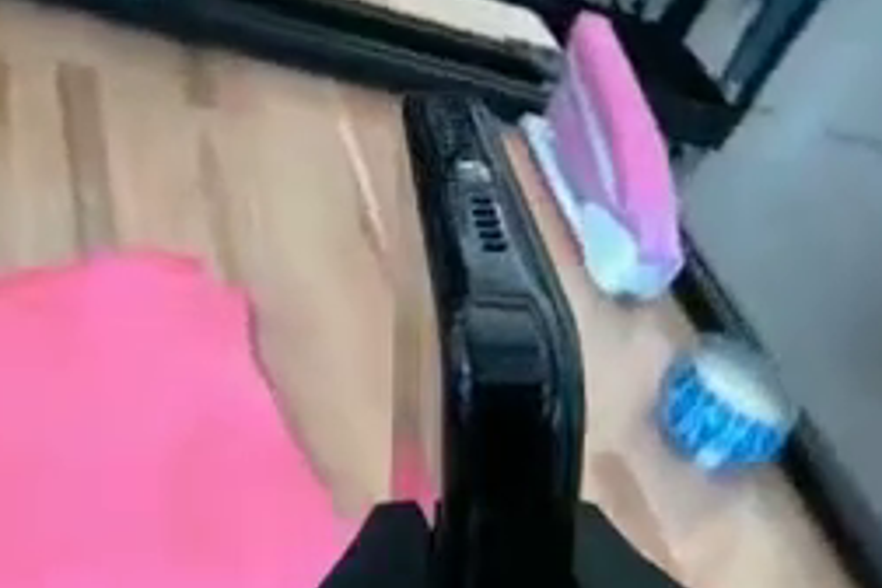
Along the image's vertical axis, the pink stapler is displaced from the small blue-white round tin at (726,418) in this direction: up.
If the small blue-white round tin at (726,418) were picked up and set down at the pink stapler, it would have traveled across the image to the left.
